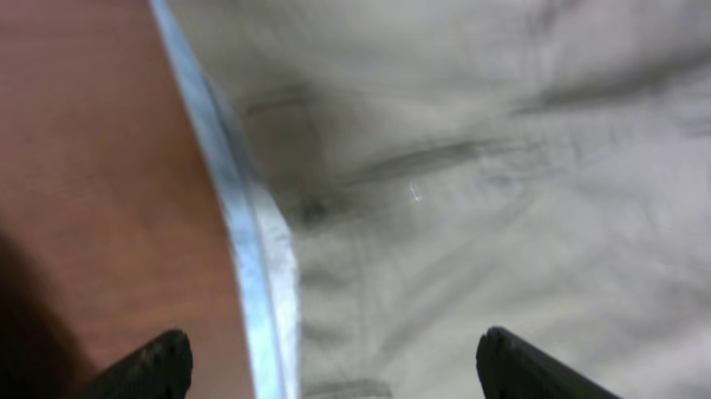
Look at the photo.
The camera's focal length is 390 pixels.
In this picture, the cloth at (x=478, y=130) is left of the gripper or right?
Right.

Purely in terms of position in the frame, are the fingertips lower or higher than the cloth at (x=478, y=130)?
Lower.

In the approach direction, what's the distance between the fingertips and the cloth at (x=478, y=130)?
Approximately 7.4 in.

